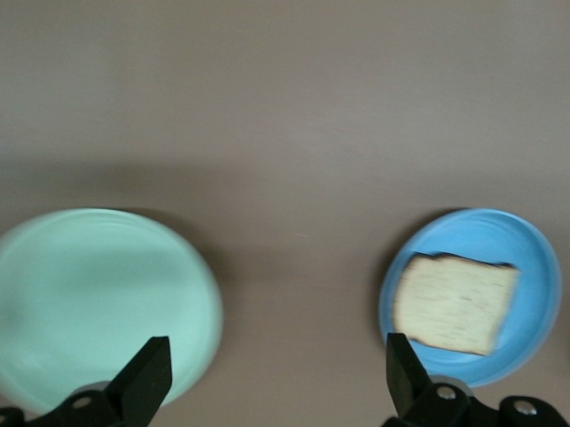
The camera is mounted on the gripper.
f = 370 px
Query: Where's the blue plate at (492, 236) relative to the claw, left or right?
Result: right
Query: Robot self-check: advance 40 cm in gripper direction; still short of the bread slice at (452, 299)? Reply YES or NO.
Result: NO
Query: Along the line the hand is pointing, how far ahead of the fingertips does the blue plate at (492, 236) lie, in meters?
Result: roughly 0.236 m
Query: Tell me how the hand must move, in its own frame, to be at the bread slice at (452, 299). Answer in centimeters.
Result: right: 16.8 cm / down: 5.7 cm / forward: 21.7 cm
